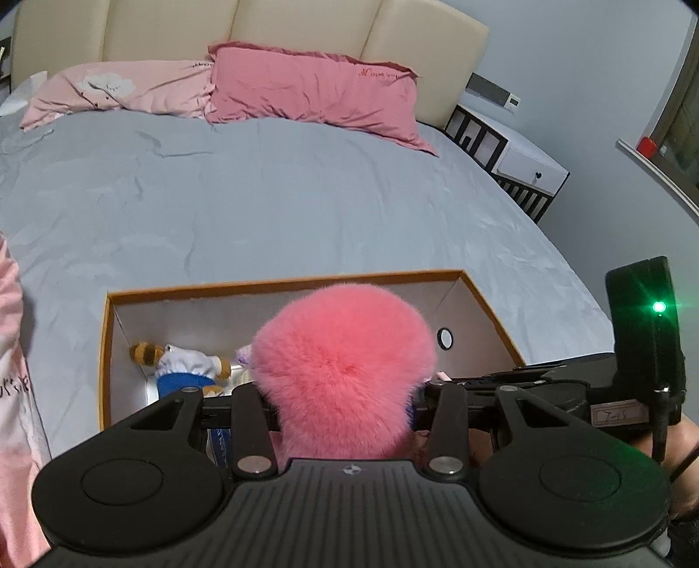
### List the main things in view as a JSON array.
["bed", "headboard", "pillows", "box", "fluffy pink object", "small toy", "black gripper", "bedside table"]

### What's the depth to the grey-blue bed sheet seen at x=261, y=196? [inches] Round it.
The distance between the lens and the grey-blue bed sheet seen at x=261, y=196 is 20 in.

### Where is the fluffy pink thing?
The fluffy pink thing is between the black gripper jaws, in front of the open box.

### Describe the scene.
A bedroom is seen from behind a black gripper, with a fluffy pink object between its jaws. Behind it is an open box with an orange-brown rim, holding a small toy among other things. Beyond that is a bed with a grey-blue sheet, pink pillows and a cream headboard.

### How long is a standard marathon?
A standard marathon is about 42.2 kilometres long.

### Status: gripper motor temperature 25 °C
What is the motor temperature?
25 °C

